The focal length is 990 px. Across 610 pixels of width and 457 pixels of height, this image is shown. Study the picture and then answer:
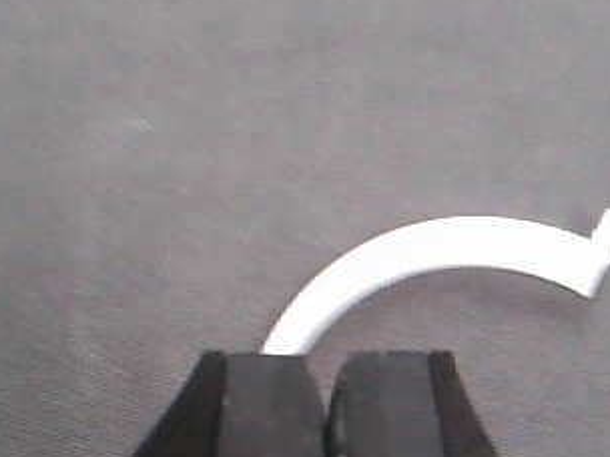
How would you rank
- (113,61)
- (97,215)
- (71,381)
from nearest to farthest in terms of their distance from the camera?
(71,381), (97,215), (113,61)

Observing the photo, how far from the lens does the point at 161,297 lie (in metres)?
0.363

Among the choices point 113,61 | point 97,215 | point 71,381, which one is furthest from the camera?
point 113,61

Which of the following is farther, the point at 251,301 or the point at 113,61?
the point at 113,61

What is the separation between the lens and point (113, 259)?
369mm

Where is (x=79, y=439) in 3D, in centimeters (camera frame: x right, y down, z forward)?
(-7.5, 7.0, 34.1)

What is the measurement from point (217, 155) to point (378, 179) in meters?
0.064

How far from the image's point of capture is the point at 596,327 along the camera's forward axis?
0.362m

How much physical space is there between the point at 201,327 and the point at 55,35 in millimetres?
147

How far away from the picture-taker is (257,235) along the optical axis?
0.374 metres

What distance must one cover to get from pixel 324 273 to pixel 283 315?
2.2 centimetres

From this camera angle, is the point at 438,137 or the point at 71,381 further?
the point at 438,137

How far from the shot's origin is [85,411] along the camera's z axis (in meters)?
0.345

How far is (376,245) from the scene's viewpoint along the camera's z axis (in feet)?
1.214

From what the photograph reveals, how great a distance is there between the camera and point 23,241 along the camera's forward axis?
1.218ft

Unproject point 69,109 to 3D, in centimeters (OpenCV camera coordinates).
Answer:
(-9.5, -4.8, 39.8)

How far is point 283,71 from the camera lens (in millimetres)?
409

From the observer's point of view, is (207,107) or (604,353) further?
(207,107)

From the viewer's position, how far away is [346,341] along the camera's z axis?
1.164 feet

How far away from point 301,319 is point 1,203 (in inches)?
4.87

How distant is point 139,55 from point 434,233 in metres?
0.145

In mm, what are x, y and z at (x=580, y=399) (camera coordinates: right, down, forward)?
(95, 59, 350)

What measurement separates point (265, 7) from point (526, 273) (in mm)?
160
